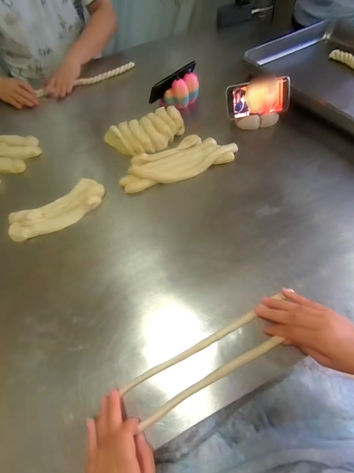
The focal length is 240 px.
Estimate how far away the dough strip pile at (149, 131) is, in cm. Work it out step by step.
Edge pixels: (106, 143), (180, 114)
Physical size ~ 20.6 cm
Apparent size = sqrt((180 - 106)**2 + (143 - 114)**2) = 79 px
Distance = focal length * physical size / apparent size = 240 * 20.6 / 79 = 62.6 cm
